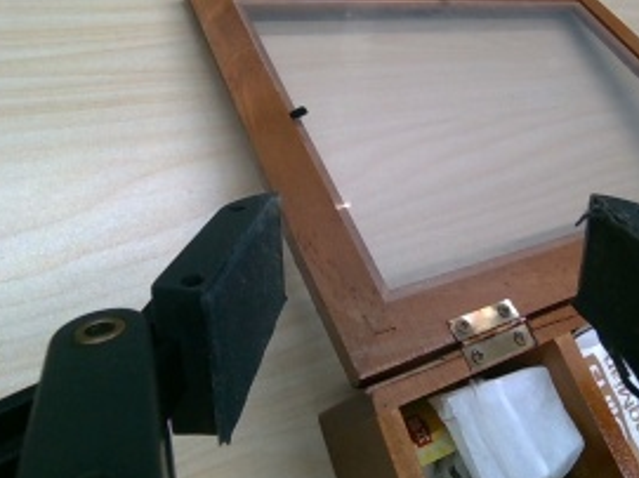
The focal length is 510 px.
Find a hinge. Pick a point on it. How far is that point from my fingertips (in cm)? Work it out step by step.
Where the fingertips would meet: pixel (434, 238), depth ≈ 11.4 cm
Hinge: pixel (489, 330), depth ≈ 14.9 cm
Ahead = object depth - fingertip depth = 14.9 - 11.4 = 3.5 cm
Right of the fingertips ≈ 1.9 cm
Down from the fingertips ≈ 2.9 cm
Distance = √(ahead² + right² + down²) = √(3.5² + 1.9² + 2.9²) = 4.9 cm
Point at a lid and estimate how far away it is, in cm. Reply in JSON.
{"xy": [456, 104], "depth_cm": 26.6}
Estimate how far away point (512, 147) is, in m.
0.266
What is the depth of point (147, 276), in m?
0.170
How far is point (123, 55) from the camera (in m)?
0.208
